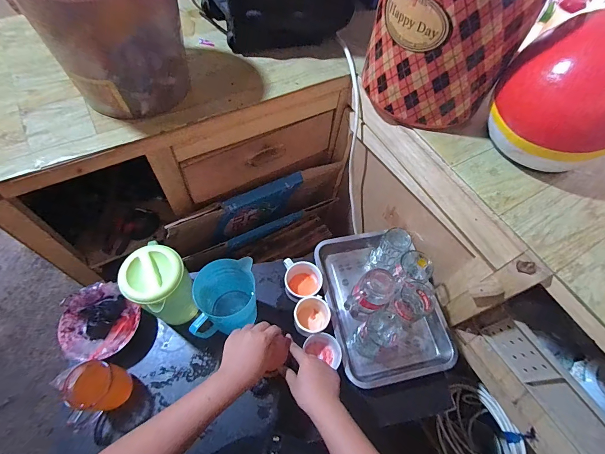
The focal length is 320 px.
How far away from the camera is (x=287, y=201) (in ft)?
3.288

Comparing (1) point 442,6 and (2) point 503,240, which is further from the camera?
(2) point 503,240

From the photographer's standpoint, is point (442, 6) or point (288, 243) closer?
point (442, 6)

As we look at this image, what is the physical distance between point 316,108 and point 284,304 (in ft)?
1.590

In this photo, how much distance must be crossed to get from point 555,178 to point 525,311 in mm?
333

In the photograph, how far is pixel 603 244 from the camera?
0.556m

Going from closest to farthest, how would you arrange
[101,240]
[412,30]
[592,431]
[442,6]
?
[442,6], [412,30], [592,431], [101,240]

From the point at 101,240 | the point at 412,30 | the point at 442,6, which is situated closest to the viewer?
the point at 442,6

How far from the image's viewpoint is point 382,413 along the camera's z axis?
667 mm

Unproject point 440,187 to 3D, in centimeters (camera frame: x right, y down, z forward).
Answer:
(27.8, -7.9, 64.2)

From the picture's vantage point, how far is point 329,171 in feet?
3.206

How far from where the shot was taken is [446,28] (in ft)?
1.656

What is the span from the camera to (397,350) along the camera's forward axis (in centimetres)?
74.0

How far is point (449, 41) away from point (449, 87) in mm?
83

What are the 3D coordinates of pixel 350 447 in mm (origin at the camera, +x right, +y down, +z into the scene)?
(71, 323, 468)

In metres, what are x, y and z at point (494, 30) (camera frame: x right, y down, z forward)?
(0.296, -0.304, 0.492)

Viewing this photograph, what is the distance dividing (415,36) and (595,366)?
0.785m

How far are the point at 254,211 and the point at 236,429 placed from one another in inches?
21.31

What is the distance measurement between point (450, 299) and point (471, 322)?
0.085 metres

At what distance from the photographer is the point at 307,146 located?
2.858 feet

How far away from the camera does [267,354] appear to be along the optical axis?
537mm

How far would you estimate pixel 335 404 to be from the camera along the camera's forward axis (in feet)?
1.678

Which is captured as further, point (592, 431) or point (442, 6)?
point (592, 431)
